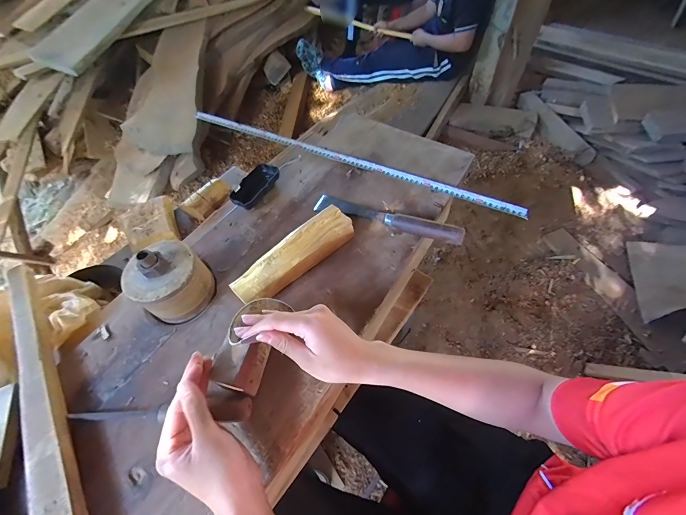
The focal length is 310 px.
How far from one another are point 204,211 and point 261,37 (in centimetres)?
197.8

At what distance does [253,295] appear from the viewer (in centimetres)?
44.3

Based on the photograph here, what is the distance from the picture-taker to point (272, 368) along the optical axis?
1.348 ft

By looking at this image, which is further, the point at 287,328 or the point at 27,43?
the point at 27,43

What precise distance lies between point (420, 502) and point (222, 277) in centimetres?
49.2

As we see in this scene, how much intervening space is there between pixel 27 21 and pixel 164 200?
1.89m

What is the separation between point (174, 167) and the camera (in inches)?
59.71

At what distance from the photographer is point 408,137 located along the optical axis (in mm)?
672

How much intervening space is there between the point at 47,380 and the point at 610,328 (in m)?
1.57

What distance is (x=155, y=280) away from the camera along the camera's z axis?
419 mm

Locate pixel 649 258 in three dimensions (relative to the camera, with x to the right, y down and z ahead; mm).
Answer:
(1235, 2, 1232)

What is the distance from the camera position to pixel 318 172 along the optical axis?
0.62m

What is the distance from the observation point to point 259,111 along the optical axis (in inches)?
82.52

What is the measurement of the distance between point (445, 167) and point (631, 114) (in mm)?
1594

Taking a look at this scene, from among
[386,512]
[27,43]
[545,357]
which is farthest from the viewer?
[27,43]

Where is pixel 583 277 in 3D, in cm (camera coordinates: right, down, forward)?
(96.5, 8.1, 122.8)

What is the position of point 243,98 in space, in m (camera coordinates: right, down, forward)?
(-0.674, -1.069, 2.057)

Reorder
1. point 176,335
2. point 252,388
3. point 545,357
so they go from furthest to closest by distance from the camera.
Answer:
point 545,357 → point 176,335 → point 252,388

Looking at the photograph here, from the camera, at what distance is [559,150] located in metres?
1.59

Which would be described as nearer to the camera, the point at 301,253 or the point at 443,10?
the point at 301,253

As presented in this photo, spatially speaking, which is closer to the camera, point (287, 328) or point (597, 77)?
point (287, 328)

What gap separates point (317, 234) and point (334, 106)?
183.0 centimetres

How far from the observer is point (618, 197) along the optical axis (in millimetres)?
1457
